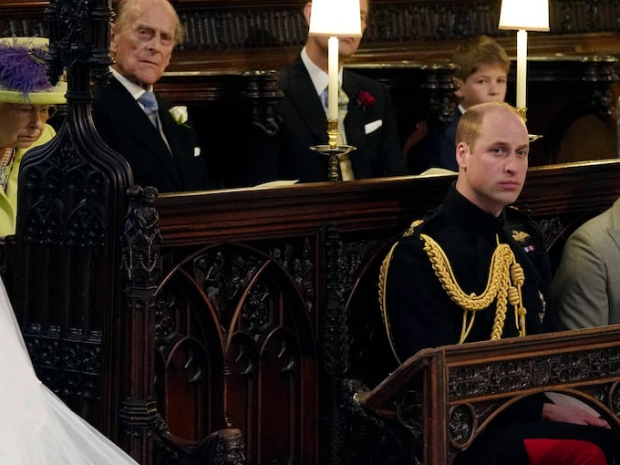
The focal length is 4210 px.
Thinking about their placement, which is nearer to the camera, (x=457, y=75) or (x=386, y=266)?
(x=386, y=266)

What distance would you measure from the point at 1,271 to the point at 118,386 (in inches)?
21.2

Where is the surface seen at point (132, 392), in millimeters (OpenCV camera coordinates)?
(-389, 351, 9260)

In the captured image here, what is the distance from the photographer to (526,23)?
12.8 meters

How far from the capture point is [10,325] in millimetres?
8639

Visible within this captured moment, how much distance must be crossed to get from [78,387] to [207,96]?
356 centimetres

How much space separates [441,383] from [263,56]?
214 inches

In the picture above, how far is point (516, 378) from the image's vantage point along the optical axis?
9.08 metres

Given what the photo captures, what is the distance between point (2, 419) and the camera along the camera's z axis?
27.8ft

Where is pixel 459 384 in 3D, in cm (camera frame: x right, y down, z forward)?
(31, 32, 885)

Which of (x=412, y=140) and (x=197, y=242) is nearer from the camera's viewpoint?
(x=197, y=242)

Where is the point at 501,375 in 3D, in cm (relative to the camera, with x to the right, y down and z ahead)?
(41, 31, 902)

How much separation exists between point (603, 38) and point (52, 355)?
6.64m

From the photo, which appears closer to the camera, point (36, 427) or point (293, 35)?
point (36, 427)

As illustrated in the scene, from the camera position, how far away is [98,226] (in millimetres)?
9310

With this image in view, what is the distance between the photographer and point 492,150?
9.93 m

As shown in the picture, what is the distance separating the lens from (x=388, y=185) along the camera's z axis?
1030 centimetres

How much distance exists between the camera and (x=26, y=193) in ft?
31.5

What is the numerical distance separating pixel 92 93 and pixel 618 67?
16.4 ft

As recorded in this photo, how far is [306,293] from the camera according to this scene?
10.0m

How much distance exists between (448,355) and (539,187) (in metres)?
2.29
